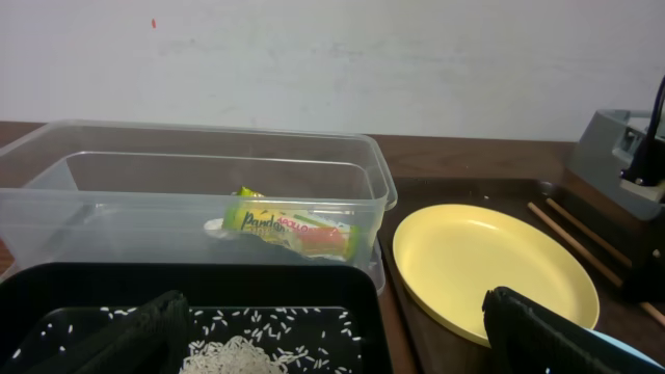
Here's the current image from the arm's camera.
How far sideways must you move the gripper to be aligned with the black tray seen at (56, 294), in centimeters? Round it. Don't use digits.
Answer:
left by twenty-one centimetres
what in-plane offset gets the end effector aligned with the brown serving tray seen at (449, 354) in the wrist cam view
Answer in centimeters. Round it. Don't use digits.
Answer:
right by nine centimetres and down by sixteen centimetres
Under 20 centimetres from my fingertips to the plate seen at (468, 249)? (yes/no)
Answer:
no
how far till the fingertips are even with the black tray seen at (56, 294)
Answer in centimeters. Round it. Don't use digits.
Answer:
twelve centimetres
